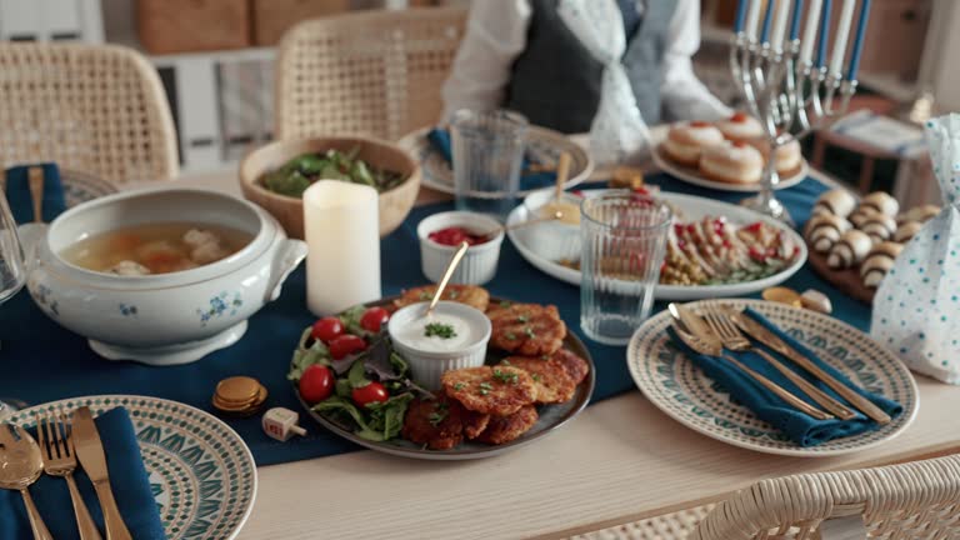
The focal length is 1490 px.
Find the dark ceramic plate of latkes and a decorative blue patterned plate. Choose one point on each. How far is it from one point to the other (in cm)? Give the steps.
Dark ceramic plate of latkes: pixel (469, 446), depth ≈ 130.9 cm
Decorative blue patterned plate: pixel (739, 420), depth ≈ 138.1 cm
Difference in the image plane ≈ 25.0 cm
Depth difference = 138.1 - 130.9 = 7.2 cm
Total distance = √(difference in the image plane² + depth difference²) = √(25.0² + 7.2²) = 26.0 cm
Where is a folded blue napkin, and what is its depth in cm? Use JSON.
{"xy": [775, 404], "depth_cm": 138.1}
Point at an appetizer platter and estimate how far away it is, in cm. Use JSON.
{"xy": [443, 373], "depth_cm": 137.0}
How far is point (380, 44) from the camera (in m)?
2.29
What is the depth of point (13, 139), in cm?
206.2
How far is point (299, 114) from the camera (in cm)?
224.9
